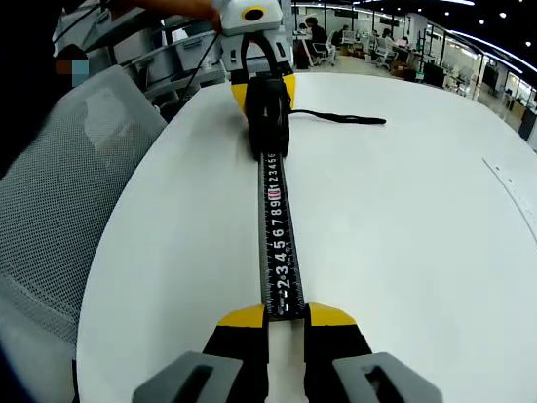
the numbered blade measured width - 2.4 cm
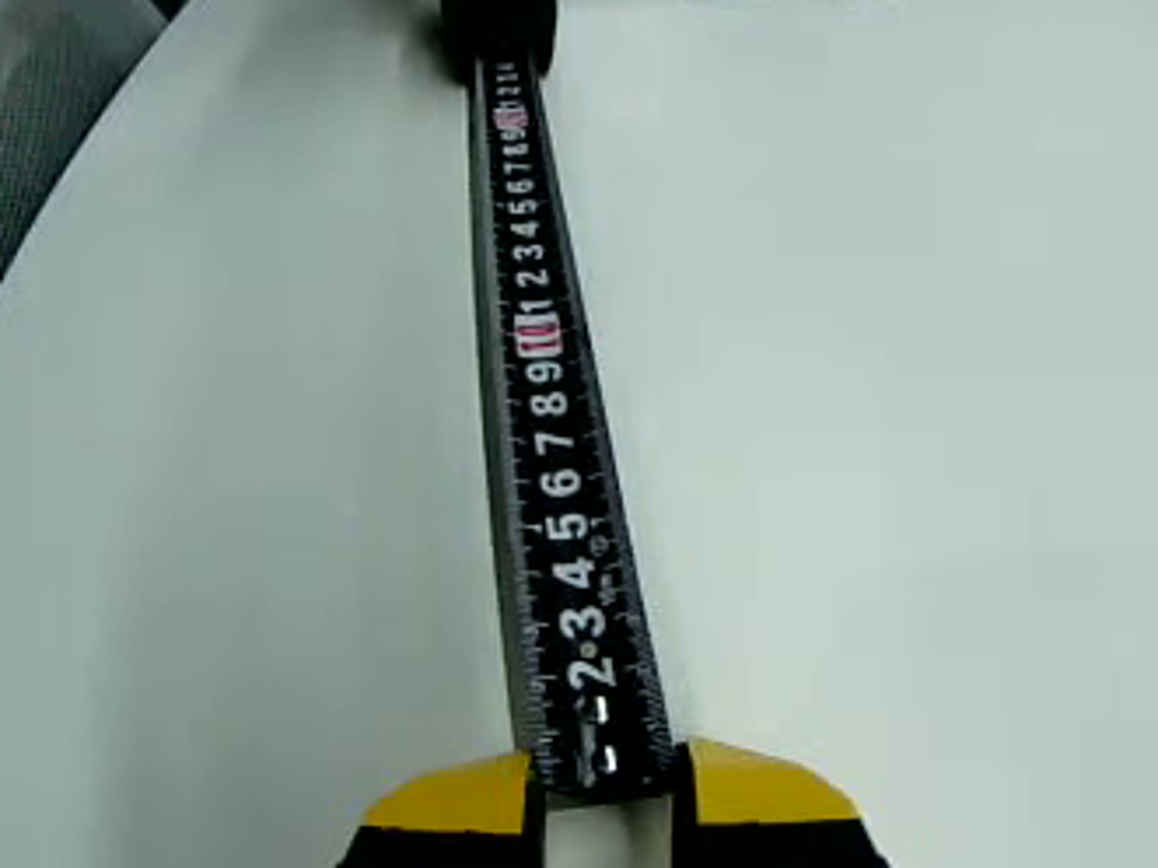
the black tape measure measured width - 2.4 cm
